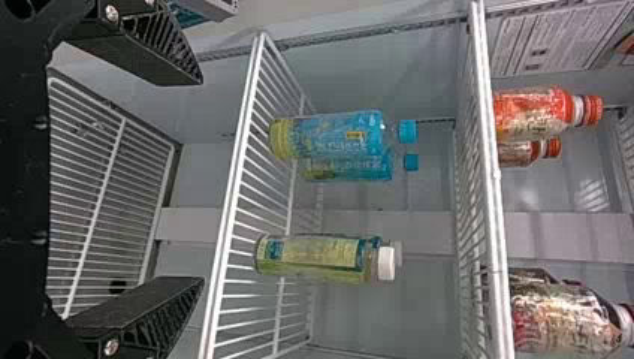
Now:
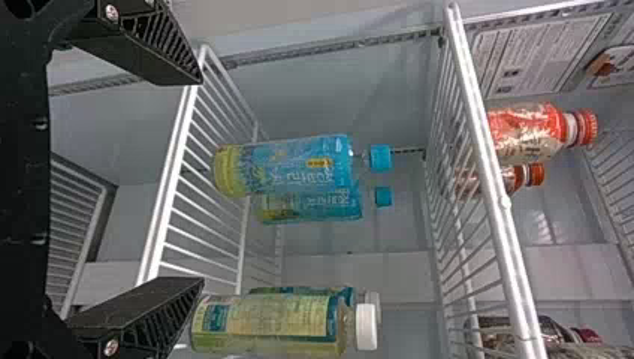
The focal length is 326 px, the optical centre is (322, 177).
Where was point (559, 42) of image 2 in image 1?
[587, 25]
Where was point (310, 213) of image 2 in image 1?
[346, 174]
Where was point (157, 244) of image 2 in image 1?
[233, 196]
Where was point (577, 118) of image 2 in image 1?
[585, 102]
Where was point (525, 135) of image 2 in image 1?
[532, 116]
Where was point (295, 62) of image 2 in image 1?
[338, 44]
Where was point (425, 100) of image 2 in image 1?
[455, 76]
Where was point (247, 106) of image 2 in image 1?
[296, 81]
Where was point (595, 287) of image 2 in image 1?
[603, 251]
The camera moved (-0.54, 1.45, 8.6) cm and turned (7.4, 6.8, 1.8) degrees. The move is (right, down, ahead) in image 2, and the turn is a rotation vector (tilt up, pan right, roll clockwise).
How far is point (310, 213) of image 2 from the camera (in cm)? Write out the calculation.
Same point in image 1: (346, 174)
Lens distortion: small
Corrected for the turn = (346, 174) rotated by (-7.4, -6.8, -1.8) degrees = (308, 216)
Parallax in y = 216 - 213 = 3 px, too small to triangulate
Depth ≈ 48.0 cm
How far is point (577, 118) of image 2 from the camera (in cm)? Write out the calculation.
Same point in image 1: (585, 102)
Lens distortion: small
Corrected for the turn = (585, 102) rotated by (-7.4, -6.8, -1.8) degrees = (520, 143)
Parallax in x = 520 - 577 = -57 px
Pixels from centre = 520 - 322 = 198 px
Depth = (focal length * move right - pixels from centre * move ahead) / parallax = (326 * (-0.54) - 198 * 8.6) / (-57) = (-176.04 - 1702.8) / (-57) = -1878.84 / (-57) = 33.0 cm
